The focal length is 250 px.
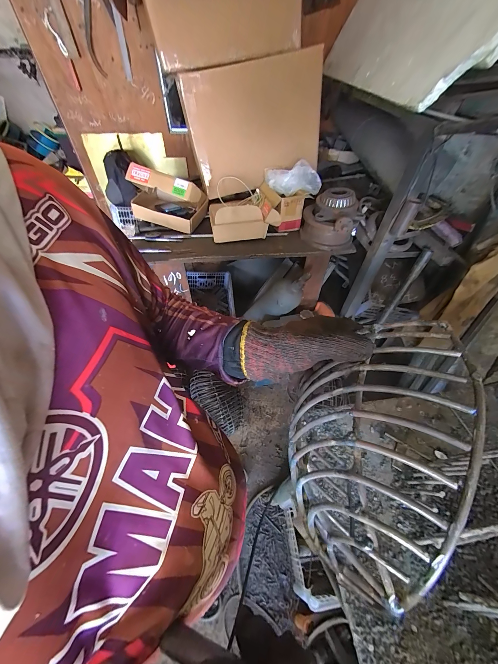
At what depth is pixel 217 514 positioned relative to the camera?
0.264 m

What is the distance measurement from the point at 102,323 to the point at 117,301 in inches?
1.09

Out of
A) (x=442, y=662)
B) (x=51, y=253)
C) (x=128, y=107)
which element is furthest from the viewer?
(x=128, y=107)

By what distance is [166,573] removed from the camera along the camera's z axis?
0.717ft

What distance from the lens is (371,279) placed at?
108.5cm

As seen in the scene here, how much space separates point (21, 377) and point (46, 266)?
0.249ft

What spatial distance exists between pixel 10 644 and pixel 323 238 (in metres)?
1.132

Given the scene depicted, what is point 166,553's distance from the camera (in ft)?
0.714

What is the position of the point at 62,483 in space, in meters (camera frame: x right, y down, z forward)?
(-0.121, 0.098, 0.160)

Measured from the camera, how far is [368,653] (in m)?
0.283

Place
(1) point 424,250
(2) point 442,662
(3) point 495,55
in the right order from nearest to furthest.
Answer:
(2) point 442,662, (3) point 495,55, (1) point 424,250

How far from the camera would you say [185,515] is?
23.9cm

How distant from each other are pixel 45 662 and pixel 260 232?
1.050 m

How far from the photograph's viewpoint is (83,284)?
7.24 inches

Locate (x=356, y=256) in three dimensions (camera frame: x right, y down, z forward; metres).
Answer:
(0.545, -0.383, 1.279)

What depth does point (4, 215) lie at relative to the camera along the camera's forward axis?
0.151m

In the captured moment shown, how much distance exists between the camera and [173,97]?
1.304 m

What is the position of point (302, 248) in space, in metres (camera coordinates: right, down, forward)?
(0.214, -0.334, 1.008)

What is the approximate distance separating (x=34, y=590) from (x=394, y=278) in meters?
1.432

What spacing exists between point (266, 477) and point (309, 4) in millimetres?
2180

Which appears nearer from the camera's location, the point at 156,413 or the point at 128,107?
the point at 156,413

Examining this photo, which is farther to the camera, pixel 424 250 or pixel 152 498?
pixel 424 250

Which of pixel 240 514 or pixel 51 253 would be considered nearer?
pixel 51 253
